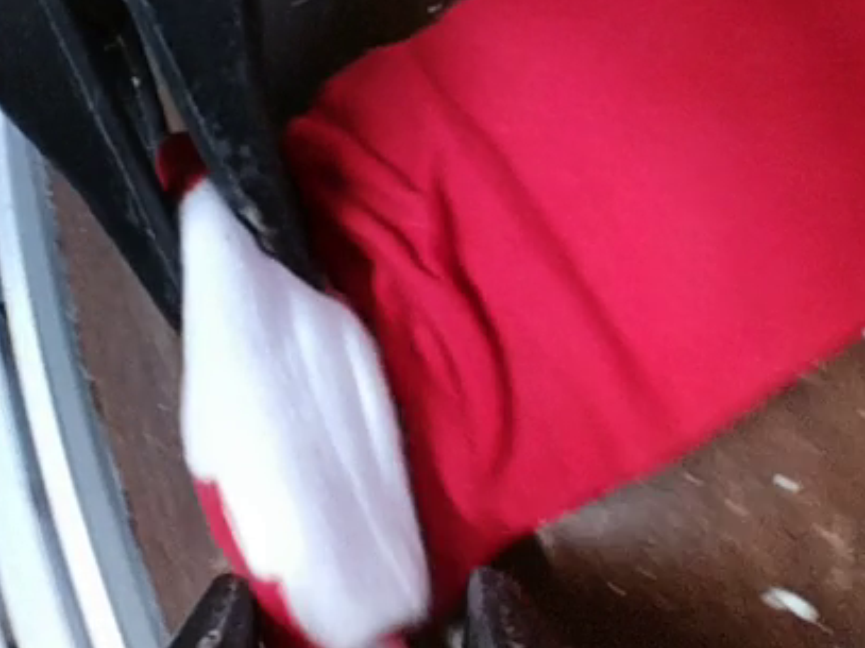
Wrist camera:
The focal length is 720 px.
Question: What lateral correction lines the TCP up with the plain red fabric @ (717, 128)?
Answer: 5 cm right

Question: How far past the fingertips, in the pointing direction, is the plain red fabric @ (717, 128)?
Answer: about 3 cm

Question: how about the plain red fabric @ (717, 128), up or down from the gripper axis in the gripper cam?
Answer: up

